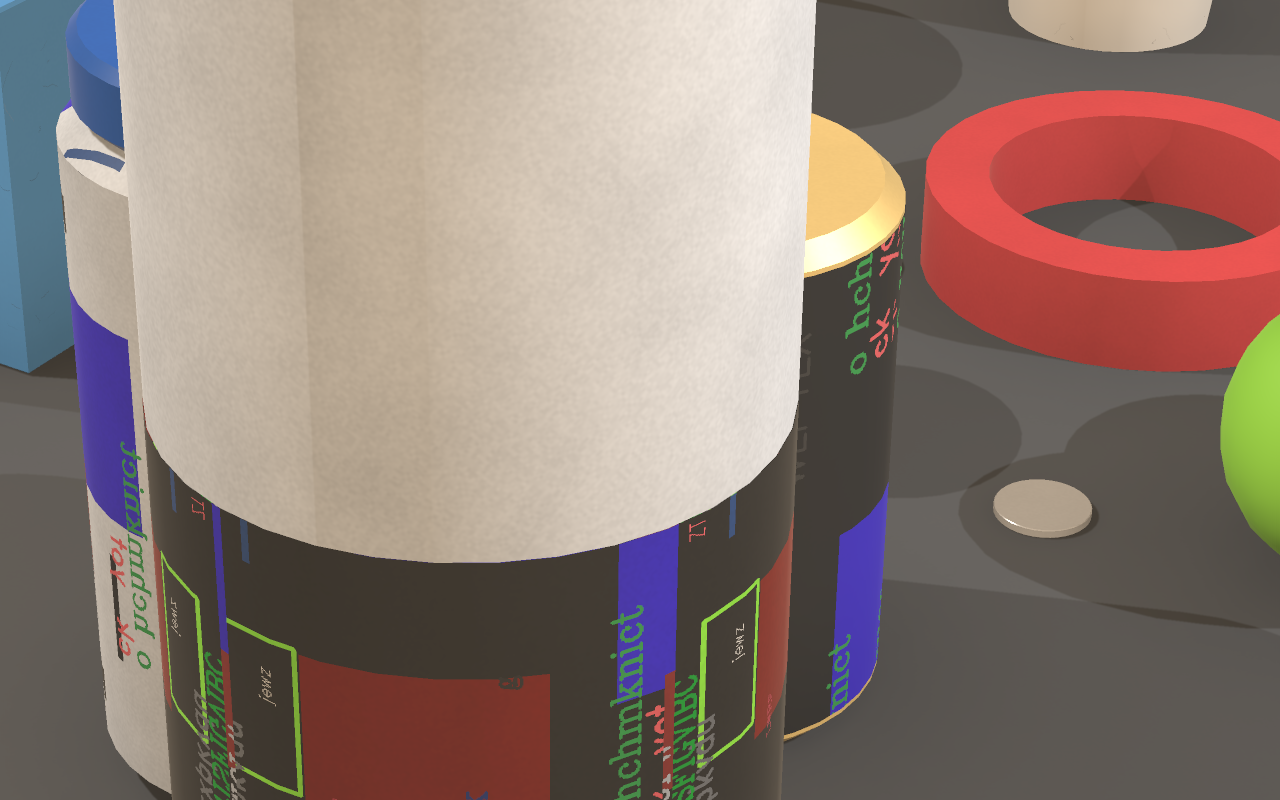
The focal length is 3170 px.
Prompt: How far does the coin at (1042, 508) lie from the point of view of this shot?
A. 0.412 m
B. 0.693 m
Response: B.

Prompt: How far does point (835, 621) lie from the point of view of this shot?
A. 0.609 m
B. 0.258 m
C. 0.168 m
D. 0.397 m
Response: A.

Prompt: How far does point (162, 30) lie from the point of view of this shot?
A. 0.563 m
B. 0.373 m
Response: B.

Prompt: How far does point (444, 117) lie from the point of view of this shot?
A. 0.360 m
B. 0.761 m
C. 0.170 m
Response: A.

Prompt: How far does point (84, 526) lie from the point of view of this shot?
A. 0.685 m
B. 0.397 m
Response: A.

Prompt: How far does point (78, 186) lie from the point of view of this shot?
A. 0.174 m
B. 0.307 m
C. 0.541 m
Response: C.

